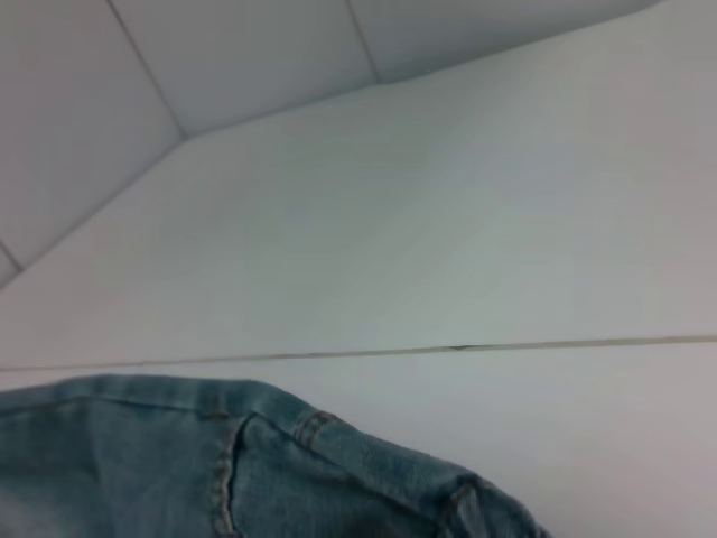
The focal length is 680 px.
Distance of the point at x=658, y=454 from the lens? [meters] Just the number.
0.295
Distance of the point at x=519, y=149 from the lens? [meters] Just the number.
0.631
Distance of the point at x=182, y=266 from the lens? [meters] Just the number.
0.735
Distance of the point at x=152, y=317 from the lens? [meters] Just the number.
0.647
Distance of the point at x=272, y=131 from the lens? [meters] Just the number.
1.037
